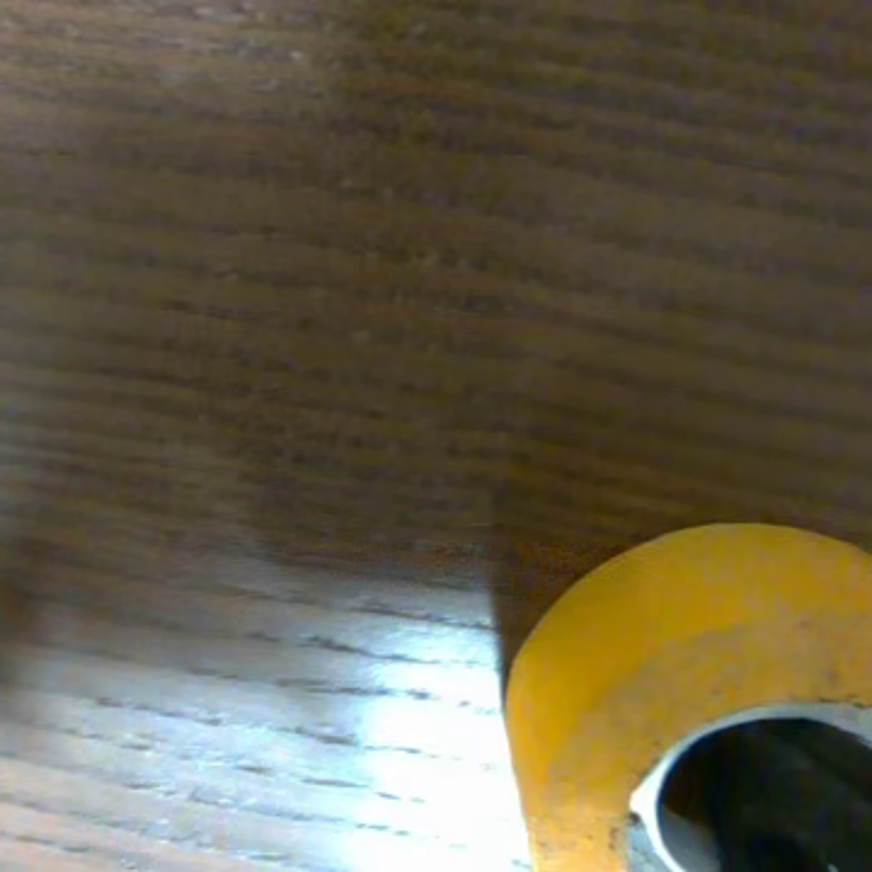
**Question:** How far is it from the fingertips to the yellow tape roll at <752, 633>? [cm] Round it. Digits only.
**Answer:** 5

